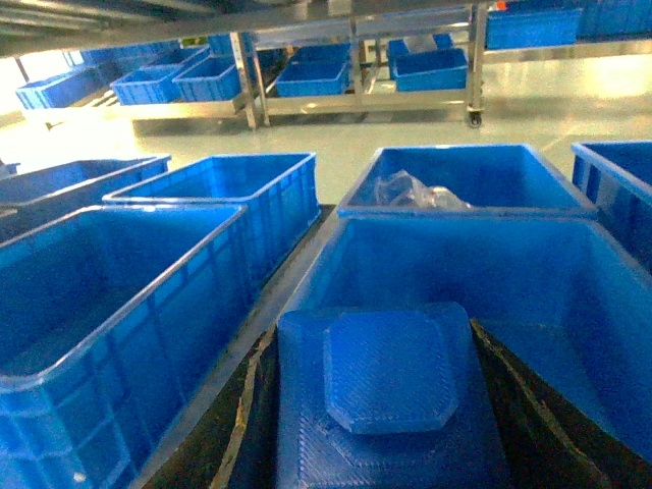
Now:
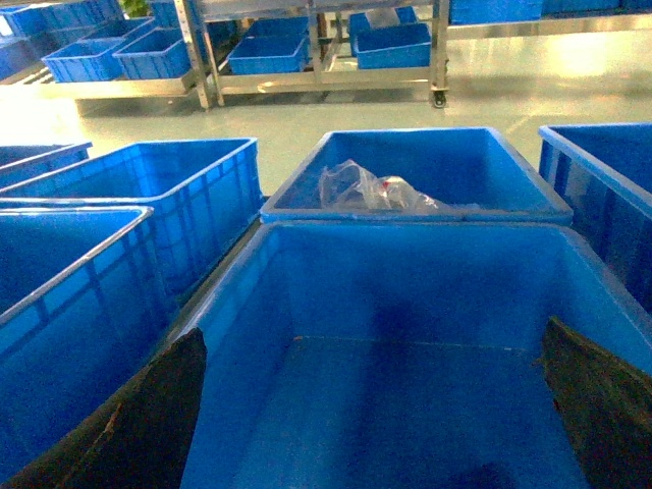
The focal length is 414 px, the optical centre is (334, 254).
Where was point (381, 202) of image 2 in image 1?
[430, 206]
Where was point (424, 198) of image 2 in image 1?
[466, 204]
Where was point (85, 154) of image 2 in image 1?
[165, 166]
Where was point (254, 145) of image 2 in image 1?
[313, 158]
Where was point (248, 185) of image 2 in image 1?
[307, 194]
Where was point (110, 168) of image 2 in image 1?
[190, 178]
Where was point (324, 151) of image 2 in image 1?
[377, 164]
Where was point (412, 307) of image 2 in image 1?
[460, 288]
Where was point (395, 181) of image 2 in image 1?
[440, 191]
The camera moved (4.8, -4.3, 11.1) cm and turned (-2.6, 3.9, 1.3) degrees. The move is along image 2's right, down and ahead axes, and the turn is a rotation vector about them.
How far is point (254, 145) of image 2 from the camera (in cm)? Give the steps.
Match in image 1: (313, 158)
Lens distortion: small
With the camera's turn undone = (313, 158) rotated by (2.6, -3.9, -1.3) degrees = (282, 138)
Parallax in x = 282 - 254 = 28 px
Pixels from centre = 282 - 334 = -52 px
Depth = (focal length · move right - pixels from centre · move ahead) / parallax = (414 · 4.8 - (-52) · 11.1) / 28 = (1987.2 - (-577.2)) / 28 = 2564.4 / 28 = 91.6 cm
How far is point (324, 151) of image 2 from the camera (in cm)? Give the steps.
Match in image 1: (377, 164)
Lens distortion: small
With the camera's turn undone = (377, 164) rotated by (2.6, -3.9, -1.3) degrees = (347, 144)
Parallax in x = 347 - 324 = 23 px
Pixels from centre = 347 - 334 = 13 px
Depth = (focal length · move right - pixels from centre · move ahead) / parallax = (414 · 4.8 - 13 · 11.1) / 23 = (1987.2 - 144.3) / 23 = 1842.9 / 23 = 80.1 cm
